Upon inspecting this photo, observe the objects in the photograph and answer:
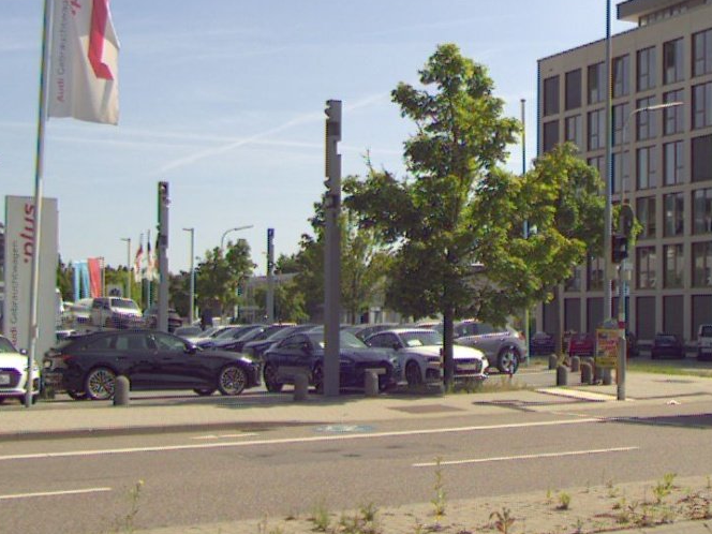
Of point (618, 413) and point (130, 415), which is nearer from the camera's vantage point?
point (130, 415)

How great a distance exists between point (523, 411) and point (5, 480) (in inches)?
353

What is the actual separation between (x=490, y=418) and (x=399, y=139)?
25.1 feet

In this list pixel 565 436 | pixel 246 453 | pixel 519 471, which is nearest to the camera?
pixel 519 471

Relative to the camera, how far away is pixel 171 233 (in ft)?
104

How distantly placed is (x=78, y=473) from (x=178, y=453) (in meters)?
1.85

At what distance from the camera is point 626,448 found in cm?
1113

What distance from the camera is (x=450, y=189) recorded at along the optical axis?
21.6 m

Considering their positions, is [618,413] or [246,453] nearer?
[246,453]

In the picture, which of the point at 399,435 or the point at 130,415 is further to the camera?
the point at 130,415

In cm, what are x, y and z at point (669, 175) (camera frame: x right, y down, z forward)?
(2236, -623, 7484)

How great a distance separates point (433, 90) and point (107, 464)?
12.6 m

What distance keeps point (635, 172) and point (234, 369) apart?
60.3 meters

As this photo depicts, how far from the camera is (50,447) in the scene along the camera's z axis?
1208 centimetres

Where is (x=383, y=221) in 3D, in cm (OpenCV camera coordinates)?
(59, -93, 2260)

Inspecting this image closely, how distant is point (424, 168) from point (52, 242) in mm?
8827

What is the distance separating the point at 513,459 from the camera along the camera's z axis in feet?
33.7

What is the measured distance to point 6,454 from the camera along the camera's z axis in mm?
11423

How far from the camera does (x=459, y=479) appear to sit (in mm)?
8781

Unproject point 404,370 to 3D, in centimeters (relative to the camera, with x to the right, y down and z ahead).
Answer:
(104, 210, 2225)

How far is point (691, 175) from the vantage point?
72731mm

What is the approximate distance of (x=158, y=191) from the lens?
31865 millimetres

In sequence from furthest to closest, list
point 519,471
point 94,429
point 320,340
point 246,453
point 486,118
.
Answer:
1. point 320,340
2. point 486,118
3. point 94,429
4. point 246,453
5. point 519,471
